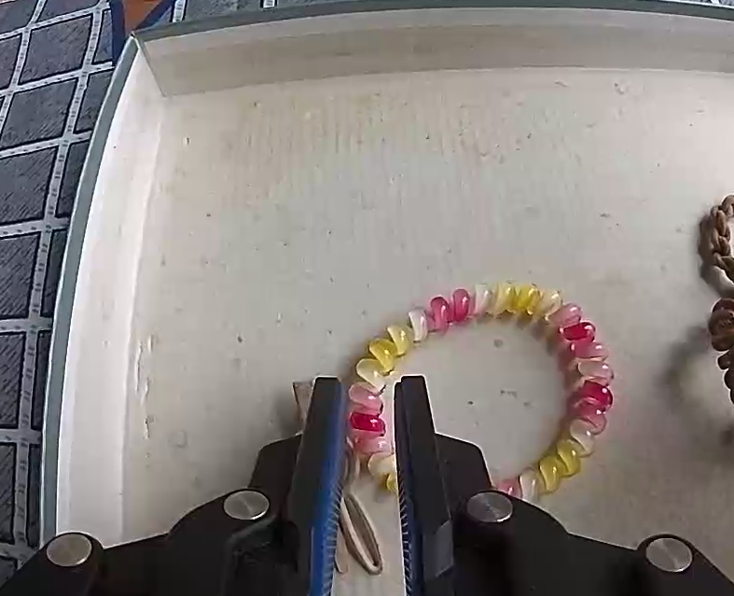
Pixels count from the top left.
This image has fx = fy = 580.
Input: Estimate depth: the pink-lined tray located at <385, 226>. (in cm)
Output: I can't tell, because I don't see any pink-lined tray.
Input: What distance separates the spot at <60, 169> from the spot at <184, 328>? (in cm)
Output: Around 9cm
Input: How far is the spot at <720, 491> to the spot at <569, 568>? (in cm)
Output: Around 11cm
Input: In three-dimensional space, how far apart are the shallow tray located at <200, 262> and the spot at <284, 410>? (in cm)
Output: Around 6cm
